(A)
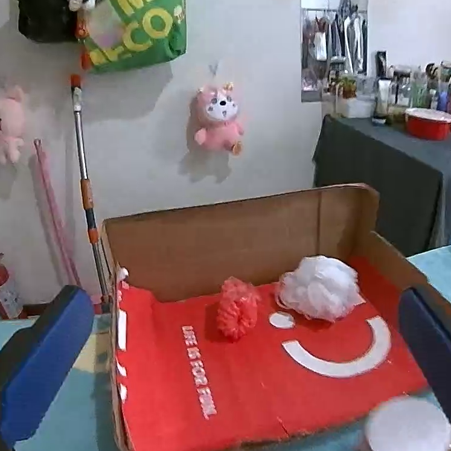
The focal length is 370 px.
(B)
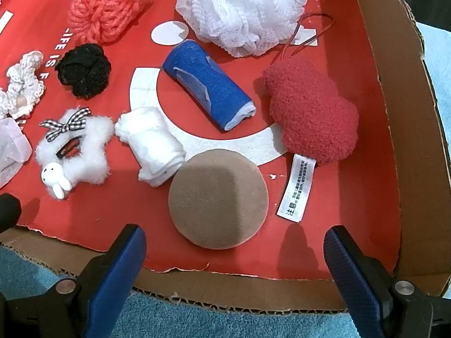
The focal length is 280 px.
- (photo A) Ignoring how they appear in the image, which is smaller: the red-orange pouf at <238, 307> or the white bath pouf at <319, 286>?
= red-orange pouf
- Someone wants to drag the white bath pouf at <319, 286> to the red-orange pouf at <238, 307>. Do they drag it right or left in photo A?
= left
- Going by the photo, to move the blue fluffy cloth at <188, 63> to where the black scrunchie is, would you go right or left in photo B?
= left
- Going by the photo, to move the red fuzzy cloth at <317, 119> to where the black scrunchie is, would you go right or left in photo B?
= left
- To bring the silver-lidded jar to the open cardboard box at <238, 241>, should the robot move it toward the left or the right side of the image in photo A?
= left
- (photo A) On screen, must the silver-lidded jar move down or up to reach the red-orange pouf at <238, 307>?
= up
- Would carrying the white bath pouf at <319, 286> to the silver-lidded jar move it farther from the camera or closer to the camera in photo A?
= closer
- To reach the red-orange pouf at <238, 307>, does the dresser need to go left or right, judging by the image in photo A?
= left
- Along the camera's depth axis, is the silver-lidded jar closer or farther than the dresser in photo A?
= closer
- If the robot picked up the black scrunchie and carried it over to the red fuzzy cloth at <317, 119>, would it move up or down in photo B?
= down
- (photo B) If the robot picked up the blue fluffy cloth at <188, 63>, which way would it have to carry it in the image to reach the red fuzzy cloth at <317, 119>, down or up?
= down
